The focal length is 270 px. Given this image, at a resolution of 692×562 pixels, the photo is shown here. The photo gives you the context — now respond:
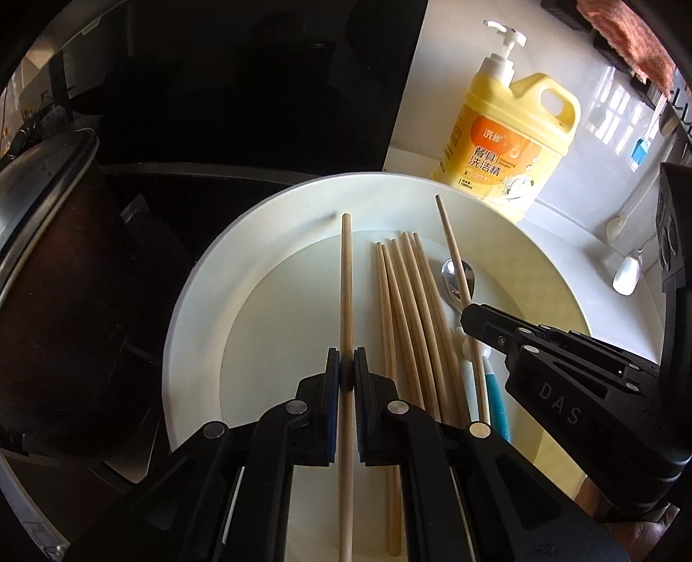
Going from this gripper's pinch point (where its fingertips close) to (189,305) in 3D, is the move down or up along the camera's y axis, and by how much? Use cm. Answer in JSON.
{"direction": "up", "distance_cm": 2.7}

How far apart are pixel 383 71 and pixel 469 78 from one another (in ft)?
0.442

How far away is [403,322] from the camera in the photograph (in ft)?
0.601

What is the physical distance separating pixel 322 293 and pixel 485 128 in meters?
0.226

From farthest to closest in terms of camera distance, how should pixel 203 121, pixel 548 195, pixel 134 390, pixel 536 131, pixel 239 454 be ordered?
pixel 548 195 > pixel 203 121 > pixel 536 131 > pixel 134 390 > pixel 239 454

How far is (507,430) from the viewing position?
134mm

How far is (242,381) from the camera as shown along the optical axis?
15.0 cm

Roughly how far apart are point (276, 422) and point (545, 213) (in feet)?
1.549

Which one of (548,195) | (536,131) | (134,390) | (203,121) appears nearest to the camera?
(134,390)

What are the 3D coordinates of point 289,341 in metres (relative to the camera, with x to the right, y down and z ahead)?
(-0.038, 0.034, 0.171)

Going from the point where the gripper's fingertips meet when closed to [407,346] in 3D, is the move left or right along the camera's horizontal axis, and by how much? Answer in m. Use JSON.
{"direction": "right", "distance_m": 0.042}

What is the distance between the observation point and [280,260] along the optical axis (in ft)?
0.659

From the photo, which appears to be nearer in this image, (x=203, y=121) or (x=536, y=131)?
(x=536, y=131)

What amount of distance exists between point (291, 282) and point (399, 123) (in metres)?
0.264

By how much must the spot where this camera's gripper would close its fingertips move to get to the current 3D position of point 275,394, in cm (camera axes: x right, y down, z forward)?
(-4.3, 3.0, 2.0)

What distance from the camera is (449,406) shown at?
151 millimetres

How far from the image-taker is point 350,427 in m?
0.109

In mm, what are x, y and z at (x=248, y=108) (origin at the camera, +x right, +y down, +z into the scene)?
(-108, -201, 230)

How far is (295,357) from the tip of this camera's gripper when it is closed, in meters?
0.049

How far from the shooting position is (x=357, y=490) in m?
0.124

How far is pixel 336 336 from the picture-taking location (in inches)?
7.03

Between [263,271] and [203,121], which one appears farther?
[203,121]

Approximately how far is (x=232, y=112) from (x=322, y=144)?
11.7cm

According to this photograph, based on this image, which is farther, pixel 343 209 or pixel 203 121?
pixel 203 121

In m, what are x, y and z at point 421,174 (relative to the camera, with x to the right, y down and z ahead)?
(0.106, -0.161, 0.337)

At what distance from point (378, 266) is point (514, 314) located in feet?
0.454

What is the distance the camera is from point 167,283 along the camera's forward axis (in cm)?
15.7
